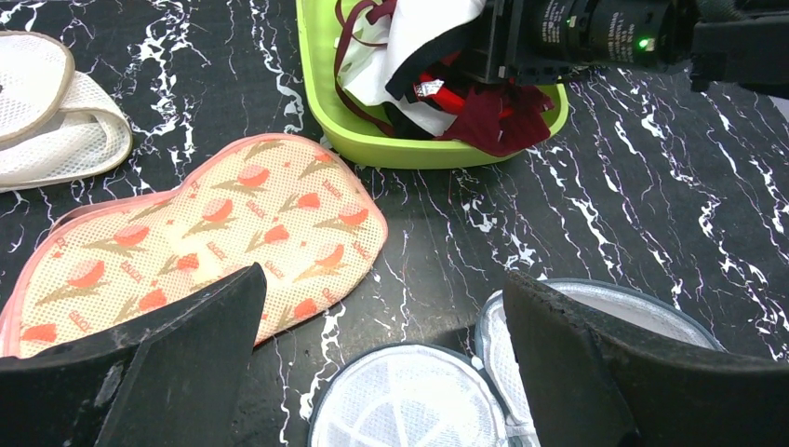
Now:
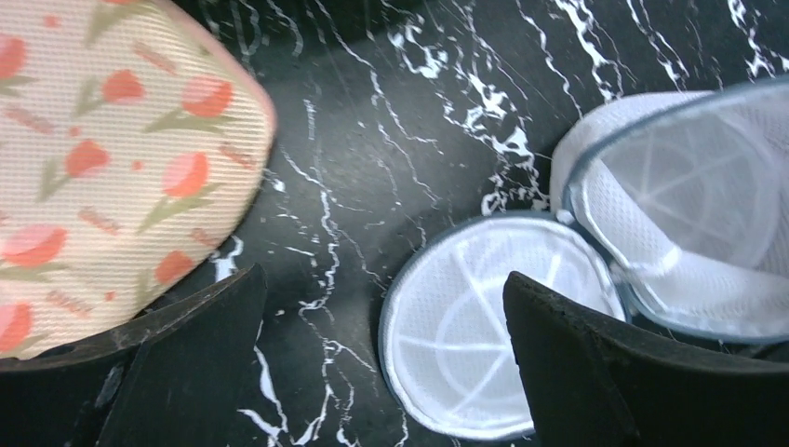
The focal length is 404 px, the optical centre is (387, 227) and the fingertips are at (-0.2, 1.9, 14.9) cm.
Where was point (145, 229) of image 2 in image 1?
[298, 280]
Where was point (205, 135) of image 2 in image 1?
[346, 234]
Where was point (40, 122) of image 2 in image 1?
[260, 211]
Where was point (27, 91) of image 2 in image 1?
[260, 195]
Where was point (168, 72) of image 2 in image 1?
[337, 197]
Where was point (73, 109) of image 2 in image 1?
[280, 208]
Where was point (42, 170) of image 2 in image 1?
[251, 236]
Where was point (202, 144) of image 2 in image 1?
[343, 239]
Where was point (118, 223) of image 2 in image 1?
[284, 274]
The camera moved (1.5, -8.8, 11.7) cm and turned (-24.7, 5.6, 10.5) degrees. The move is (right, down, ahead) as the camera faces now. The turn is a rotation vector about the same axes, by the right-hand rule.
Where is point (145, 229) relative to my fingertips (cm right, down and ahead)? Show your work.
In image 1: (298, 280)
Lens distortion: small
With the camera's turn undone = (298, 280) rotated by (24.7, -5.6, -10.5) degrees = (247, 122)
Disparity in y = 122 - 229 = -107 px
Pixels from centre = 122 - 227 = -105 px
Depth = (focal length * move down - pixels from centre * move ahead) / disparity = (404 * (-8.8) - (-105) * 11.7) / (-107) = (-3555.2 - (-1228.5)) / (-107) = -2326.7 / (-107) = 21.7 cm
Right of the camera = (x - centre x) * depth / focal length = (145 - 387) * 21.7 / 404 = -13.0 cm
Down from the camera = (y - centre y) * depth / focal length = (229 - 227) * 21.7 / 404 = 0.1 cm
Offset = (right, down, depth) - fingertips = (-13.0, 0.1, 21.7) - (-0.2, 1.9, 14.9) = (-12.8, -1.8, 6.8) cm
Would closing now pinch that exact spot? no
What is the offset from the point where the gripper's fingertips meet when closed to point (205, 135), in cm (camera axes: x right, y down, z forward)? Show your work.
In image 1: (346, 234)
Lens distortion: small
With the camera's turn undone = (346, 234) rotated by (24.7, -5.6, -10.5) degrees = (285, 62)
Disparity in x = 285 - 205 = 80 px
Pixels from centre = 285 - 387 = -102 px
Depth = (focal length * move right - pixels from centre * move ahead) / disparity = (404 * 1.5 - (-102) * 11.7) / 80 = (606 - (-1193.4)) / 80 = 1799.4 / 80 = 22.5 cm
Right of the camera = (x - centre x) * depth / focal length = (205 - 387) * 22.5 / 404 = -10.1 cm
Down from the camera = (y - centre y) * depth / focal length = (135 - 227) * 22.5 / 404 = -5.1 cm
Offset = (right, down, depth) - fingertips = (-10.1, -5.1, 22.5) - (-0.2, 1.9, 14.9) = (-9.9, -7.0, 7.6) cm
Would closing now pinch that exact spot? no
